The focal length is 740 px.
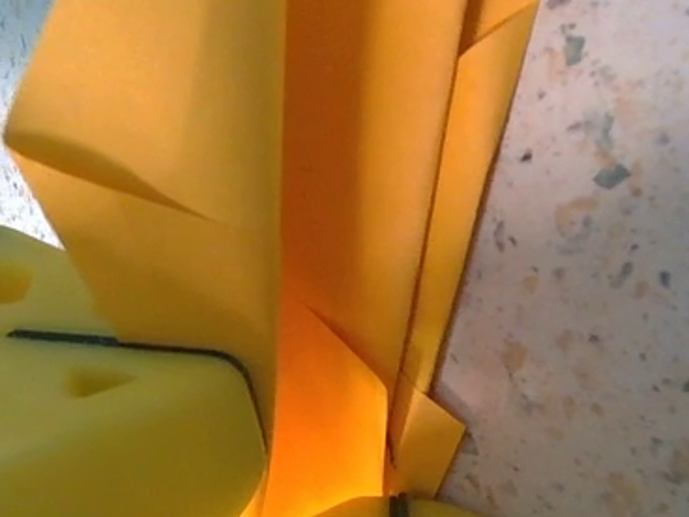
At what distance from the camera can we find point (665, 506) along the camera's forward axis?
0.065 metres

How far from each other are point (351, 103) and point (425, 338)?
0.027m

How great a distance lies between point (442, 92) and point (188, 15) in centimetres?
2.6

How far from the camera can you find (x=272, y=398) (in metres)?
0.075

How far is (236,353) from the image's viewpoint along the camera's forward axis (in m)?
0.073

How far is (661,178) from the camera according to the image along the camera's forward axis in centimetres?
6.0

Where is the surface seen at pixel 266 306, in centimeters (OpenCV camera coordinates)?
(-0.7, 0.5, 7.0)

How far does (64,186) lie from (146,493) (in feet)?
0.088

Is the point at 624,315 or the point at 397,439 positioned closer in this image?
the point at 624,315

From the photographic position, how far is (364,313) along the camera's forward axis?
0.083 meters

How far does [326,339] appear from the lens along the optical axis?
88 millimetres

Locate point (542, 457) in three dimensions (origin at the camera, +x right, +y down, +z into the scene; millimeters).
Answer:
(21, 21, 76)

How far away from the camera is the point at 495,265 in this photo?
0.249 feet

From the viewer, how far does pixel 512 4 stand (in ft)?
0.219

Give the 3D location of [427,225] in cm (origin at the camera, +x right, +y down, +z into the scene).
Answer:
(0.9, -0.3, 7.7)

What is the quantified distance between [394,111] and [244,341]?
0.089ft

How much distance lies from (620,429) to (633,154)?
0.026m

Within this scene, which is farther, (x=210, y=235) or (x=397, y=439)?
(x=397, y=439)

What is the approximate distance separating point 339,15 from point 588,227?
0.105ft

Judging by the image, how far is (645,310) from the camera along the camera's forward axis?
6.3 cm
